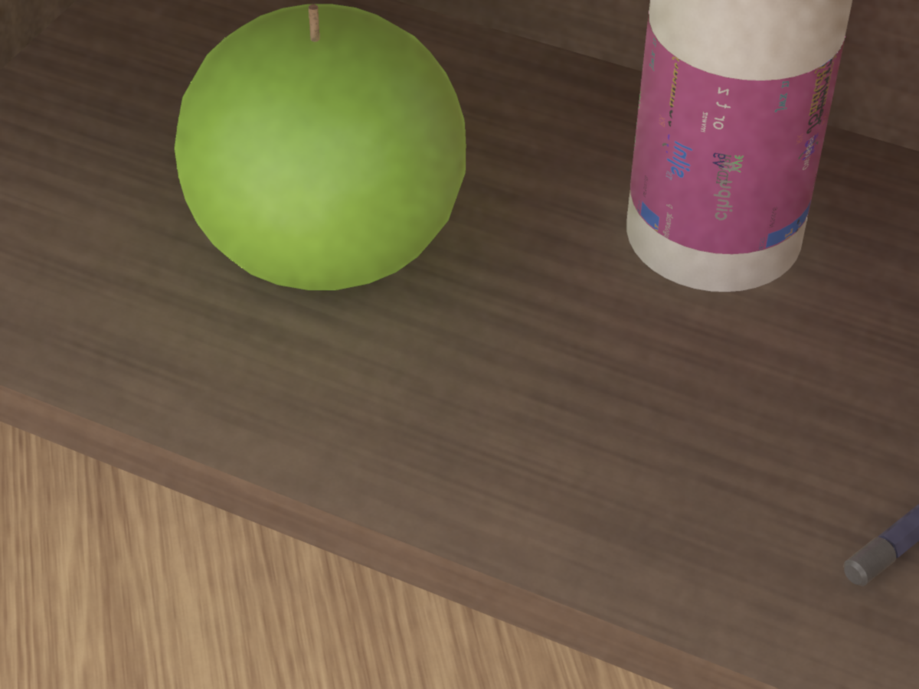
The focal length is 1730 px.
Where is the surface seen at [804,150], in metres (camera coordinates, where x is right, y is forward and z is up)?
(0.095, 0.475, 0.053)

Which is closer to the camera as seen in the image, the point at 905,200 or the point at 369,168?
the point at 369,168

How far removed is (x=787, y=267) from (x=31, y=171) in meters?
0.234

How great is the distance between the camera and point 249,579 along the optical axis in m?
0.453

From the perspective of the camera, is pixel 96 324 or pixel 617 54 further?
pixel 617 54

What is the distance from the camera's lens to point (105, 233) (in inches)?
20.47

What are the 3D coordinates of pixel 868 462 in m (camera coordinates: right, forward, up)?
(0.109, 0.461, -0.031)

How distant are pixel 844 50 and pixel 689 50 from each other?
0.347 feet

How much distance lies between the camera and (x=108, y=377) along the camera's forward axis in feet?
1.572

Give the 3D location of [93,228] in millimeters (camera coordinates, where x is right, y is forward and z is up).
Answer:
(-110, 521, 35)

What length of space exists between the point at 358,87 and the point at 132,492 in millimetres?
126

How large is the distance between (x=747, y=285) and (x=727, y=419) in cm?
5.2

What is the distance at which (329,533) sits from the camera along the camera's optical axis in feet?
1.487

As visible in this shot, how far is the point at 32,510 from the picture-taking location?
1.535 ft

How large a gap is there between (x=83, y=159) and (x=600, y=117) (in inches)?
6.51

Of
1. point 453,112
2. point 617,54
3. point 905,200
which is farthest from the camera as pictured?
point 617,54

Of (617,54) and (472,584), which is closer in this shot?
(472,584)

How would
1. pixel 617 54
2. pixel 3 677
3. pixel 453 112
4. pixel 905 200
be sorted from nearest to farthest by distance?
pixel 3 677 < pixel 453 112 < pixel 905 200 < pixel 617 54

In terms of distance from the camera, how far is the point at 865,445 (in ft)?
1.524

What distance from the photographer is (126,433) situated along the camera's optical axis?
0.465m

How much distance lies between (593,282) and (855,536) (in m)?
0.112

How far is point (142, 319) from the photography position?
0.495m

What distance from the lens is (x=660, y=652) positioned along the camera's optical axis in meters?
0.423
